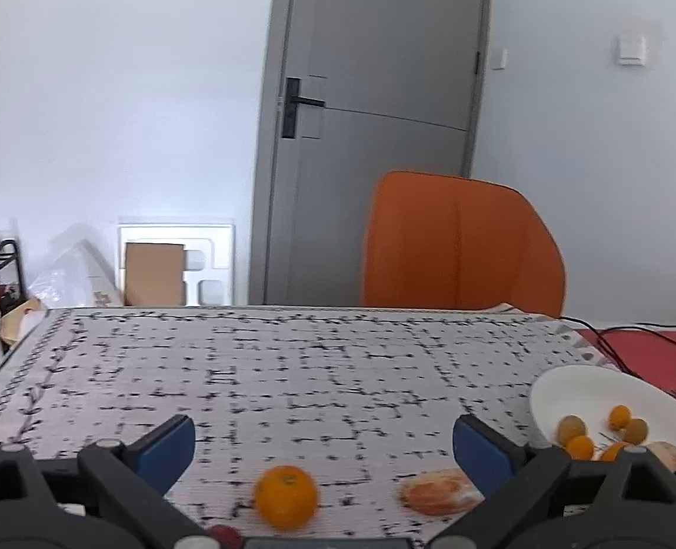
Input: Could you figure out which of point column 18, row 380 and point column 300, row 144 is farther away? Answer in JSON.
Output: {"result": "point column 300, row 144"}
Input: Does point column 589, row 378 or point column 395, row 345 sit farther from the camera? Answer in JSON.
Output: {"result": "point column 395, row 345"}
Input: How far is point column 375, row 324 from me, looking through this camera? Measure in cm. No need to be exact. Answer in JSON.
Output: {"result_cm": 50}
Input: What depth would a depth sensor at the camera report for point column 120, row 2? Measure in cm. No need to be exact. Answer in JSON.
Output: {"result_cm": 125}
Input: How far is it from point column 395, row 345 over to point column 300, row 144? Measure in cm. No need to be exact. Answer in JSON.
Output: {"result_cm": 128}
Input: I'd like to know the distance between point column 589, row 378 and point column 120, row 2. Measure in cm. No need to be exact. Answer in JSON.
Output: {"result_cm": 177}
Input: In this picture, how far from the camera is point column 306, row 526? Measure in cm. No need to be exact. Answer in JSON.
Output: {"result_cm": 23}
